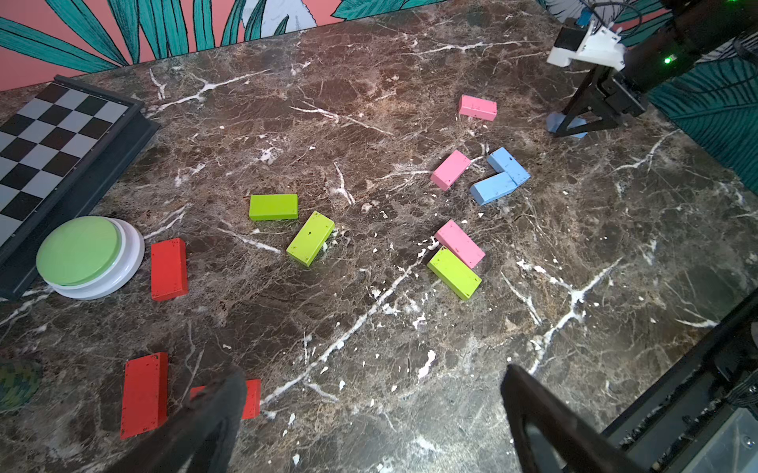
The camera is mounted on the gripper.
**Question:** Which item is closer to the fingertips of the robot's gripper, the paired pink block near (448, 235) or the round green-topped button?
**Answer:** the paired pink block

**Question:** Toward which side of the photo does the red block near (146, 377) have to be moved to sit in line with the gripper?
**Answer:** right

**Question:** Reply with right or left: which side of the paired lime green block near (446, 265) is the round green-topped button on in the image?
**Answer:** left

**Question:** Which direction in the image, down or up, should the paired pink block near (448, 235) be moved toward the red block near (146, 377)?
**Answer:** down

